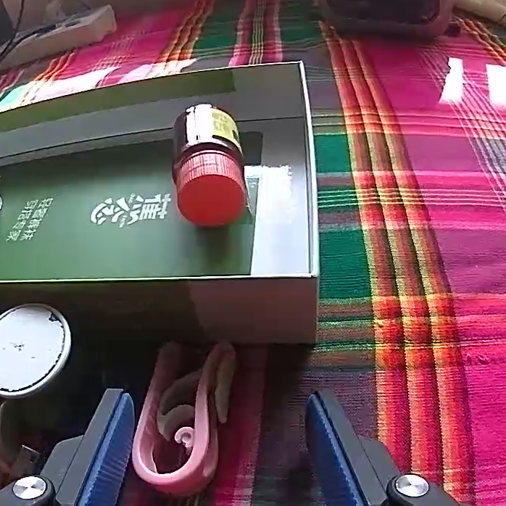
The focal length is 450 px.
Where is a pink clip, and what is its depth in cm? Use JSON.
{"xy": [186, 427], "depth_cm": 12.9}
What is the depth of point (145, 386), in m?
0.151
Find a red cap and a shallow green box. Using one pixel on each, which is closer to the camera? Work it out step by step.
Red cap: pixel (209, 166), depth ~ 17.2 cm
Shallow green box: pixel (291, 304), depth ~ 13.2 cm
Comparison: 13.2 < 17.2
Closer to the camera: shallow green box
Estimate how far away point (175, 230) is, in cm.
19.6
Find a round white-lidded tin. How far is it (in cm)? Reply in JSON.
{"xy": [23, 351], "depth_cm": 13.0}
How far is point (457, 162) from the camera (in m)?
0.198
